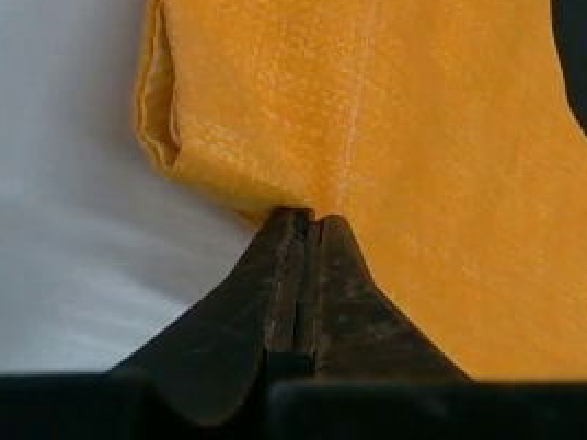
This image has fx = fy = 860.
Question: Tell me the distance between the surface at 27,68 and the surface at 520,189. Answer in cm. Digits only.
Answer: 13.4

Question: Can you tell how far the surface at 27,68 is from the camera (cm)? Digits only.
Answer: 17.3

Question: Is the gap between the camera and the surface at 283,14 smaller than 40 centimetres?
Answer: Yep

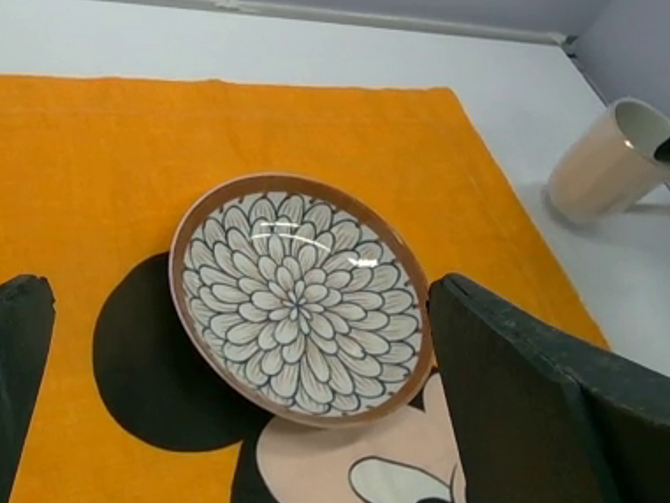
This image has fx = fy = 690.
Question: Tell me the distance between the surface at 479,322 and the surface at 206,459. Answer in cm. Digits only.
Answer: 34.3

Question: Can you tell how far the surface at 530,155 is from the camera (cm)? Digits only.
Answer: 77.1

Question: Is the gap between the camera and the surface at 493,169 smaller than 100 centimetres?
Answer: Yep

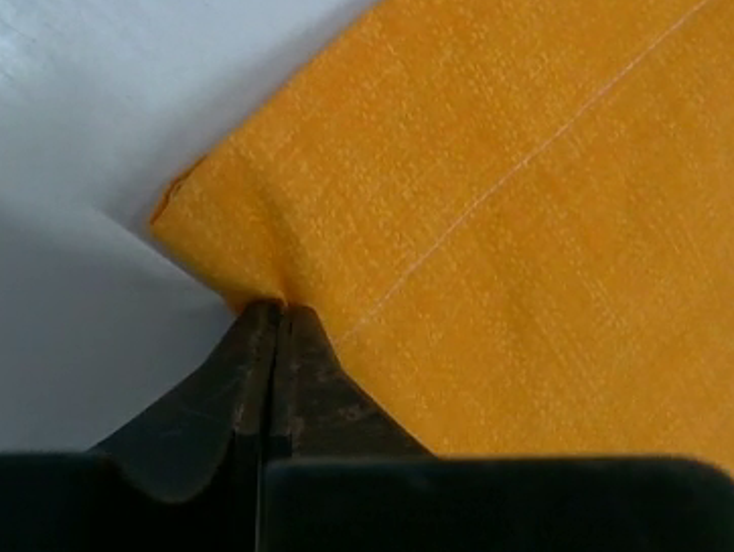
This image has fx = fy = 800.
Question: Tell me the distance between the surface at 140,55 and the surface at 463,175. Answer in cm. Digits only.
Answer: 6.9

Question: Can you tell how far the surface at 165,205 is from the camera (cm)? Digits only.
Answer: 13.9

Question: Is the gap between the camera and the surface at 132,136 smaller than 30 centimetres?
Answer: Yep

